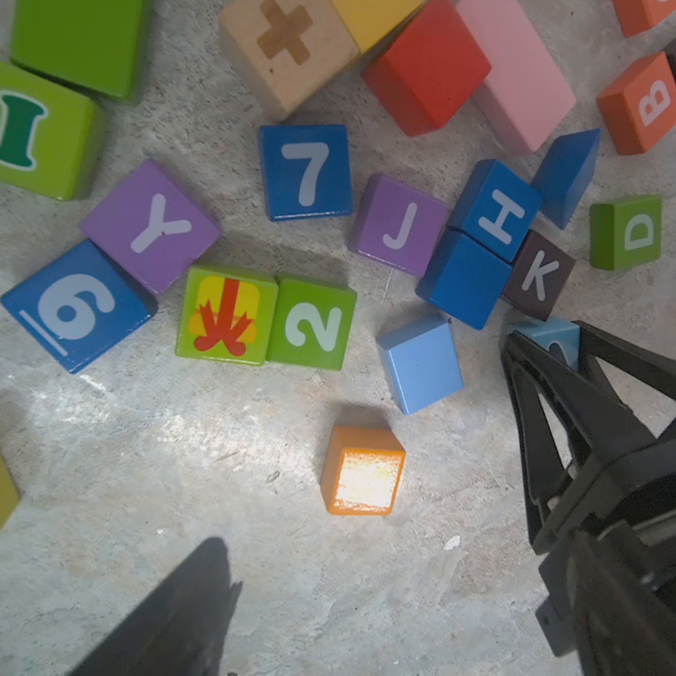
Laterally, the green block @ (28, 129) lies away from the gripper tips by 101 mm left.
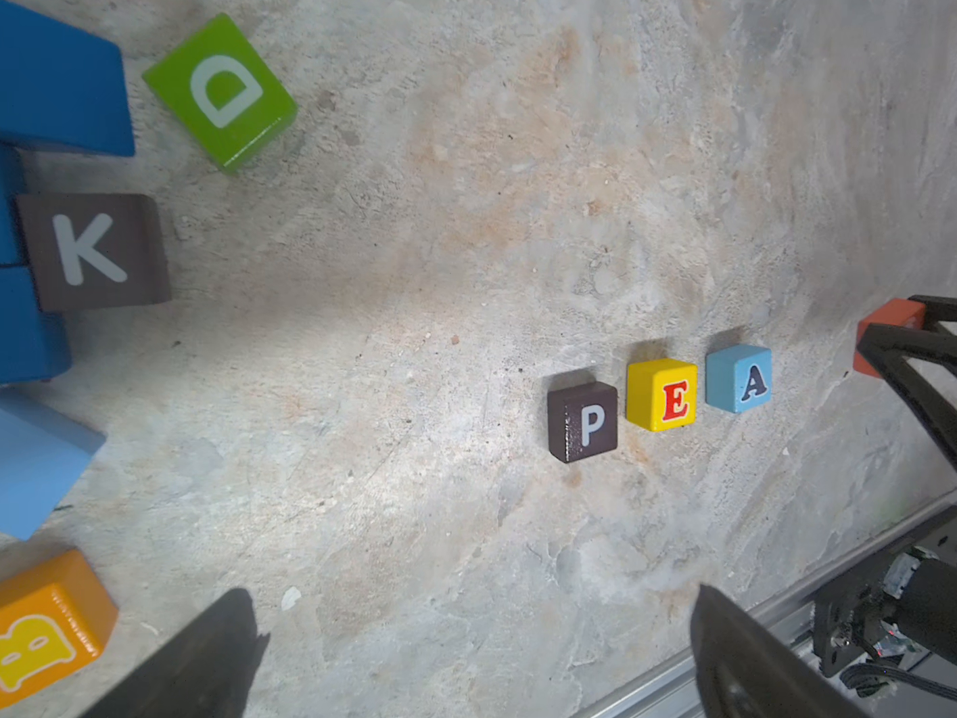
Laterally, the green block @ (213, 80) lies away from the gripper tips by 76 mm left.
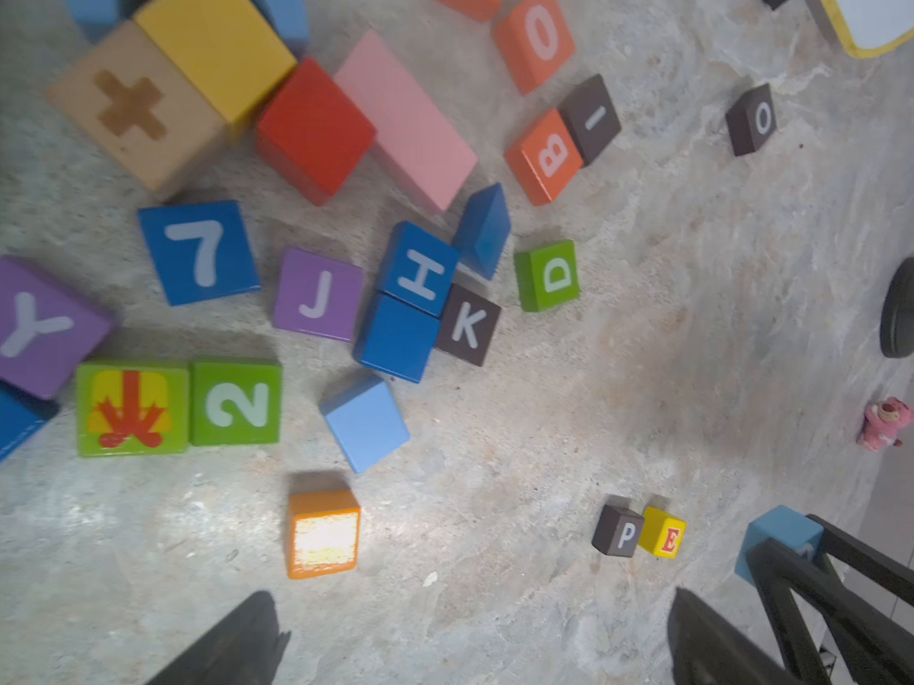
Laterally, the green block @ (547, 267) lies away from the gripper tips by 36 mm right.
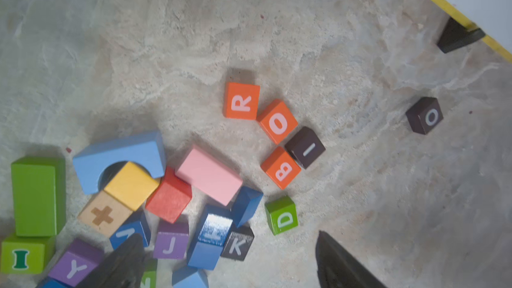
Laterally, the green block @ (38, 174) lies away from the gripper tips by 146 mm left.
